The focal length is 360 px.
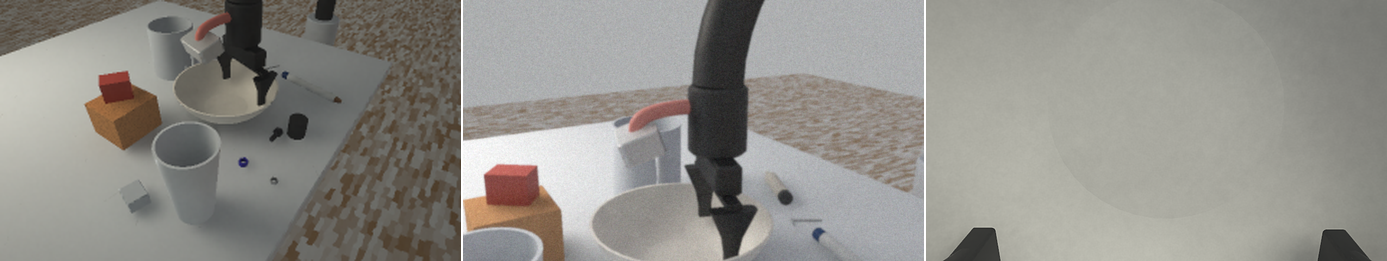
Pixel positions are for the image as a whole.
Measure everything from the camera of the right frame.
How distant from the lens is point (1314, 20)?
0.104 m

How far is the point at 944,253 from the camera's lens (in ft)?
0.357

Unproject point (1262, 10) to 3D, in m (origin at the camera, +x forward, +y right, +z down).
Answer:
(0.107, 0.031, -0.036)

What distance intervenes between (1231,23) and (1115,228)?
0.269ft

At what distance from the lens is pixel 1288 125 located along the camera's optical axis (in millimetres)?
119

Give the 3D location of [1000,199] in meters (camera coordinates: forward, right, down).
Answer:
(0.120, -0.052, 0.023)

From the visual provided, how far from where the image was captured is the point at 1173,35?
110mm

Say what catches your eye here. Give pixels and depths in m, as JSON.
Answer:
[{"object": "bowl", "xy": [1156, 127], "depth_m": 0.121}]

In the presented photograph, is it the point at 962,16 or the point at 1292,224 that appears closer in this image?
the point at 962,16

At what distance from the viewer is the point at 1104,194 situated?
0.130 m

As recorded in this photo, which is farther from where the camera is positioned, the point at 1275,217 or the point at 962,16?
the point at 1275,217

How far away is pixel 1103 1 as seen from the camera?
10.7 cm

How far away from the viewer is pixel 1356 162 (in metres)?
0.112

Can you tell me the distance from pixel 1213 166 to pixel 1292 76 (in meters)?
0.039

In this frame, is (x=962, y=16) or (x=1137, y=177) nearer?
(x=962, y=16)

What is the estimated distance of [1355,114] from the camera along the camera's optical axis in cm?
10.9

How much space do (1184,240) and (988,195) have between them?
0.070 m

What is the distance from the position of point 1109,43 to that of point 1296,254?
0.094 meters
